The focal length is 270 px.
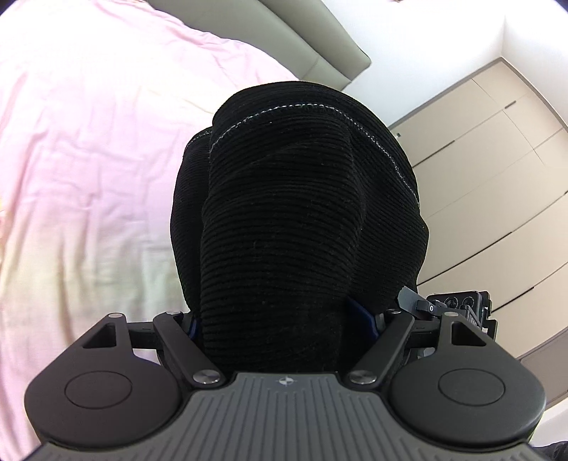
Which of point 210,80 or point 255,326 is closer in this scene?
point 255,326

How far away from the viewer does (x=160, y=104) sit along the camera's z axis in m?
0.43

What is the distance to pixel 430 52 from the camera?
1.41m

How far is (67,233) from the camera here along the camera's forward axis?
211 mm

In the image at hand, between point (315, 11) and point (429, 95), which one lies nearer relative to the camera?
point (315, 11)

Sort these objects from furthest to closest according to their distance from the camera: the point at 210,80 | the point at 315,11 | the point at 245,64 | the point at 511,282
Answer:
the point at 511,282, the point at 315,11, the point at 245,64, the point at 210,80

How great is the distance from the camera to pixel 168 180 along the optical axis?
37.5cm

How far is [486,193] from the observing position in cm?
152.4

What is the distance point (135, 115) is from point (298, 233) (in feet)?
1.46

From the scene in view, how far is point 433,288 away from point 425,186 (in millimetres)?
792

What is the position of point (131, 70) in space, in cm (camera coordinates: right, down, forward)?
(-31.7, -34.4, 39.7)

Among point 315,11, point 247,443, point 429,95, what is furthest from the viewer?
point 429,95

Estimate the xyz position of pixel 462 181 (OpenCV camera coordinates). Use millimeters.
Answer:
(1341, -426, 1668)

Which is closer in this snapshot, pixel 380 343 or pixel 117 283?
pixel 380 343

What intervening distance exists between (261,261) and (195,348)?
1.38 inches

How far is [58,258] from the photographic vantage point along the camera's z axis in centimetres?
19.2

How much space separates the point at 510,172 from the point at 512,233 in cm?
46.9

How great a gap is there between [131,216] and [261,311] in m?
0.28

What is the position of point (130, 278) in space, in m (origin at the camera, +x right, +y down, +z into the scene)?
(-0.167, 0.044, 0.248)

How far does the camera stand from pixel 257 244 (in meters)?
0.08

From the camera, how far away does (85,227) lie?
0.759 ft

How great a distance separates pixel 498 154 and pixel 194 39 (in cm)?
208.9

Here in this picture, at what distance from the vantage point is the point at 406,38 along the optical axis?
4.247 ft
